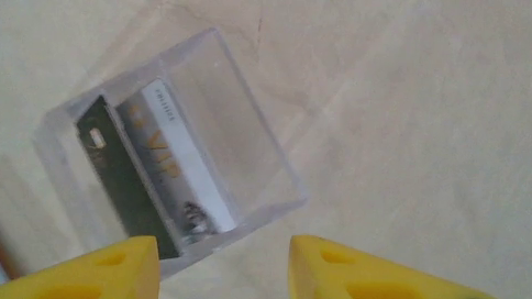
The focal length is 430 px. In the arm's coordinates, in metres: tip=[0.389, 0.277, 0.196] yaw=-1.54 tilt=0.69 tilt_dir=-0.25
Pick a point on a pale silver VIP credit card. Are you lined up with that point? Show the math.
Pale silver VIP credit card: pixel (179, 170)
Spot straight below the gripper: (166, 217)
Offset right in the image ~ 0.007 m
Offset up in the image ~ 0.024 m
Image right, in the arm's axes = (cos(yaw), sin(yaw)) = (cos(-1.54), sin(-1.54)) = (0.031, -1.000)
Image up, in the arm's axes = (-sin(yaw), cos(yaw)) = (1.000, 0.031)
Move = offset right * image right + offset up * image up = 0.007 * (0.031, -1.000) + 0.024 * (1.000, 0.031) = (0.024, -0.006) m
New position = tip + move = (0.389, 0.277) + (0.024, -0.006) = (0.413, 0.271) m
Length of the move = sqrt(0.024**2 + (-0.006)**2) = 0.025 m
Lined up (within 0.02 m)? 0.025 >= 0.02, so no
